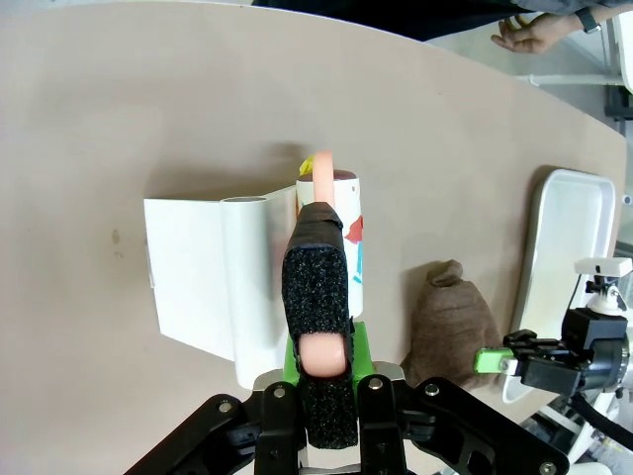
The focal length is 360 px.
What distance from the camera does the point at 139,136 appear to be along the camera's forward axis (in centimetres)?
21.2

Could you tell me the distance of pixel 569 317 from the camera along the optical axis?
1.026 feet

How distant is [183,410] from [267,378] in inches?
8.53

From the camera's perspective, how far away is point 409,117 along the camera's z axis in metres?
0.302

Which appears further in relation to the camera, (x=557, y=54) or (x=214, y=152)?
(x=557, y=54)

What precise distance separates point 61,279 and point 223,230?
0.479 feet

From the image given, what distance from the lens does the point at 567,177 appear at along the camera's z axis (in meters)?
0.429

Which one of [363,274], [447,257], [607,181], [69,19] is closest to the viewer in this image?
[69,19]

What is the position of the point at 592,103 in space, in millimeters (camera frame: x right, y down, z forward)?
(2138, -1211, 2079)

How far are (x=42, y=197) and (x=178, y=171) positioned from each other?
0.339 feet

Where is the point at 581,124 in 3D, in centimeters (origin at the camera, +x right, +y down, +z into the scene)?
(41.9, -21.4, 44.8)

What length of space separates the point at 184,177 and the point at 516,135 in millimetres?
373

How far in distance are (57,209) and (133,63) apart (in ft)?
0.368

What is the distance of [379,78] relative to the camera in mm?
278

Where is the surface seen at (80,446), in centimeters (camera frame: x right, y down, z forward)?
(-22.6, 17.7, 24.3)

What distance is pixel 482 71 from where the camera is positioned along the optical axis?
1.071 feet

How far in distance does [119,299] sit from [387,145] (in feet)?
0.828

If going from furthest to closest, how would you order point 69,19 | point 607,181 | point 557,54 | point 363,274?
point 557,54, point 607,181, point 363,274, point 69,19

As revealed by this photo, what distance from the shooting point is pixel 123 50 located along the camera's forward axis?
0.189 m

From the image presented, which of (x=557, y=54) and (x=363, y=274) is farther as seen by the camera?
(x=557, y=54)

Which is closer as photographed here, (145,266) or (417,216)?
(145,266)

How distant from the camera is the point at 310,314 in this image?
104 millimetres

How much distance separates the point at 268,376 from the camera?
0.118m
